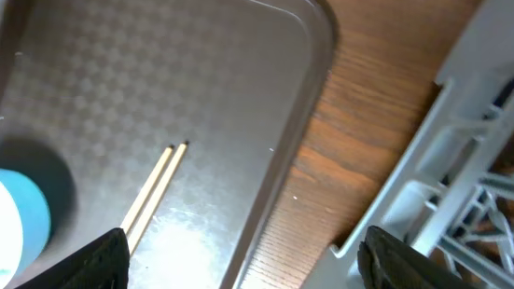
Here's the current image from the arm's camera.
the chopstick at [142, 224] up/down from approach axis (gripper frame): down: 11.3 cm
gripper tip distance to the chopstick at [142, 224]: 21.0 cm
